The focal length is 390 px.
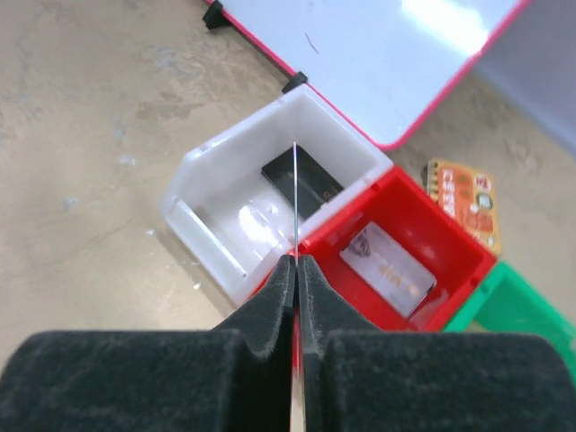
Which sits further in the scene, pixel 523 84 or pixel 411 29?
pixel 523 84

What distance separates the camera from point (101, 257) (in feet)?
1.189

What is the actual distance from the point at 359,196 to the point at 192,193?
152 mm

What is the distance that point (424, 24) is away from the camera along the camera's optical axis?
1.251ft

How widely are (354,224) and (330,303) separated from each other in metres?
0.281

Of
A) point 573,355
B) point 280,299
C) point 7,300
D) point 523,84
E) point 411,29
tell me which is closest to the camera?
point 280,299

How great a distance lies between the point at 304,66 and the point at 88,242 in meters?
0.293

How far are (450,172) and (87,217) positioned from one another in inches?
15.13

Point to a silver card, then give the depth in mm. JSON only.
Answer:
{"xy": [386, 264], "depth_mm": 386}

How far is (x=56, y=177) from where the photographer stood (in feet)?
1.293

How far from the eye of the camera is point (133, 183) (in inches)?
15.79

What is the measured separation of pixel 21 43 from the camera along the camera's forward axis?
46.7 centimetres

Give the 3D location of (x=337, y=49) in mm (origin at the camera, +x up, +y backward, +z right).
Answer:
(181, -426, 54)

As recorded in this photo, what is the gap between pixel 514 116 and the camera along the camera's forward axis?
20.06 inches

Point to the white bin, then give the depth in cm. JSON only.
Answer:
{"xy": [209, 193], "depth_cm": 38.9}

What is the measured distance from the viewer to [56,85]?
1.459ft

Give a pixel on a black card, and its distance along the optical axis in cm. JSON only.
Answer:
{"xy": [308, 184], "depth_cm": 41.6}

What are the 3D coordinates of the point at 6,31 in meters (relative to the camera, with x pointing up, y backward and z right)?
(0.218, -0.472, -0.333)

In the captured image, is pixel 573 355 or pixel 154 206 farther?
pixel 154 206

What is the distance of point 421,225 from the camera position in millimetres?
352

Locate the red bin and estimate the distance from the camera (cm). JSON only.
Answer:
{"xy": [452, 247], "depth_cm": 34.0}
